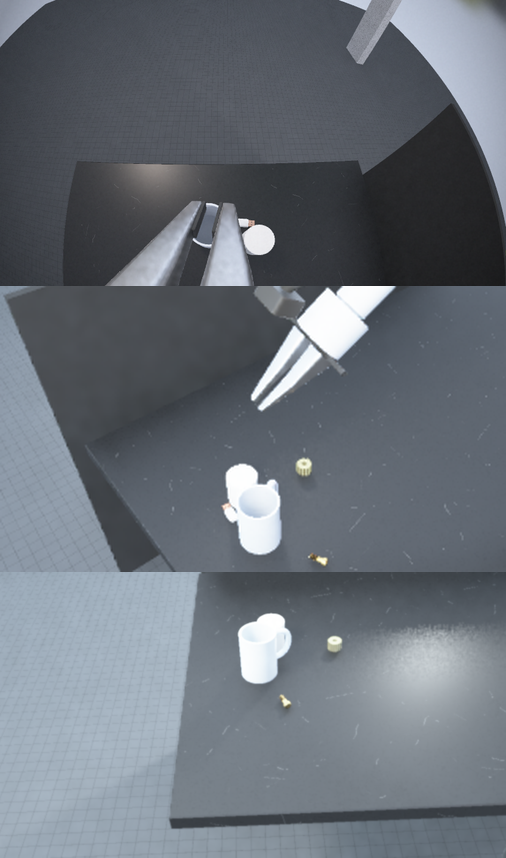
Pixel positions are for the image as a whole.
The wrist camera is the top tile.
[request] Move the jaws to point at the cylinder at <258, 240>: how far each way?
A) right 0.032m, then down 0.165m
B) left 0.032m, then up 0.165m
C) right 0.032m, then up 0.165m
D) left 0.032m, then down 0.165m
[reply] A
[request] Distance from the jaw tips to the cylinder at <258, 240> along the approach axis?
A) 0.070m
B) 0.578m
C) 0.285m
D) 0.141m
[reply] D
